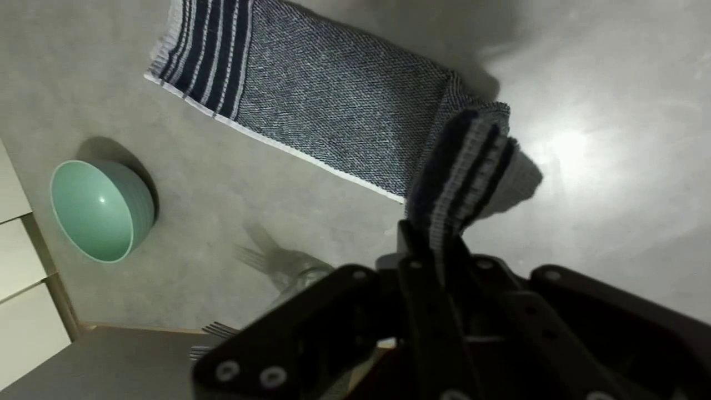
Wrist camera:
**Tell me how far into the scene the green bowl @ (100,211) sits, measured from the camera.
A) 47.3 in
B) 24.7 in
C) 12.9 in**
B

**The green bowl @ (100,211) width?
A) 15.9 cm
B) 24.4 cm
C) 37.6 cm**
A

